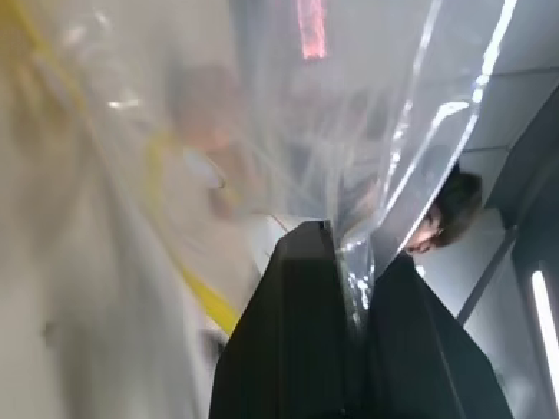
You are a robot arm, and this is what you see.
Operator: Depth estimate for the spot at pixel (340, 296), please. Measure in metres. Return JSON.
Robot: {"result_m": 0.071}
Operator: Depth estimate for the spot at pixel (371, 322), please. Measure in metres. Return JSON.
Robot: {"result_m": 0.068}
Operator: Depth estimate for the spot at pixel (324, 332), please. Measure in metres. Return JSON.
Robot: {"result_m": 0.066}
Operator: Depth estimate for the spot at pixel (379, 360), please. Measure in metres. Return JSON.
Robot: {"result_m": 0.065}
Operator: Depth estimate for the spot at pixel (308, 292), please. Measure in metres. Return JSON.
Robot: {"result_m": 0.070}
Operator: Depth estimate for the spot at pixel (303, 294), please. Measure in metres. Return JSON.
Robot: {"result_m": 0.070}
